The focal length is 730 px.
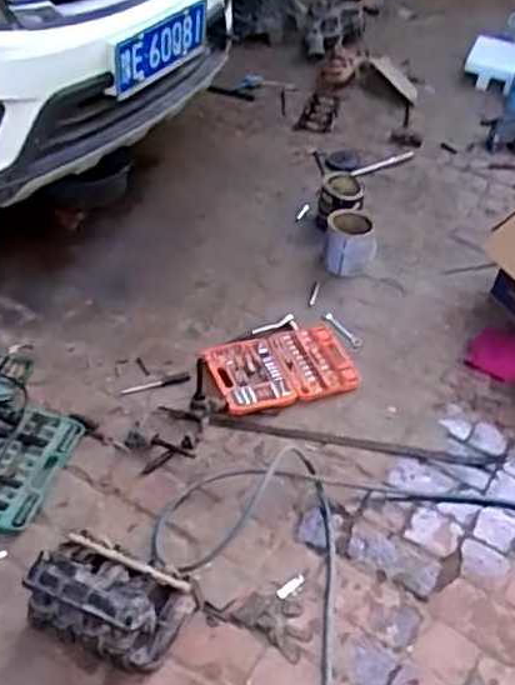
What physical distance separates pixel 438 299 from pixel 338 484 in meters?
0.770

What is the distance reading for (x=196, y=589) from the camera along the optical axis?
57.47 inches

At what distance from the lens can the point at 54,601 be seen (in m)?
1.331

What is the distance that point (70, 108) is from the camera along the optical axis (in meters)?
1.813

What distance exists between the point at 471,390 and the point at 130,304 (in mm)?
1004

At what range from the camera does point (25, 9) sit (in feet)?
5.656

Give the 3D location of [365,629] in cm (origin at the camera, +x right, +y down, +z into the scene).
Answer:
(22.5, 59.5, 147.7)

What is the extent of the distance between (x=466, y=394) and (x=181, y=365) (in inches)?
30.73

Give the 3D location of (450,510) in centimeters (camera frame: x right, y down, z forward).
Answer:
(45.9, 40.0, 169.5)

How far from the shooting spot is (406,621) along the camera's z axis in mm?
1493

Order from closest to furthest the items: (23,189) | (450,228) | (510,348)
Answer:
(23,189) → (510,348) → (450,228)

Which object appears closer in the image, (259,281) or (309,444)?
(309,444)

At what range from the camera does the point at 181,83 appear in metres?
2.154

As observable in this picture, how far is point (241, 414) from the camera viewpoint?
183.1 cm

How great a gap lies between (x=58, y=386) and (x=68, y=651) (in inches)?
26.85

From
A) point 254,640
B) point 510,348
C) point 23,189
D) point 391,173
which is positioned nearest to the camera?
point 254,640

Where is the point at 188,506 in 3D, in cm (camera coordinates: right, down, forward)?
(-15.8, 37.7, 165.2)

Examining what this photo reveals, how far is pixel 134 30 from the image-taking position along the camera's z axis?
1.910 metres

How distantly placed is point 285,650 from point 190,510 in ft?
1.238

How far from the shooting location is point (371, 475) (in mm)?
1755

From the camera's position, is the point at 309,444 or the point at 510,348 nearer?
the point at 309,444

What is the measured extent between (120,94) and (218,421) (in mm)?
896

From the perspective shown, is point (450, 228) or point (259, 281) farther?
point (450, 228)
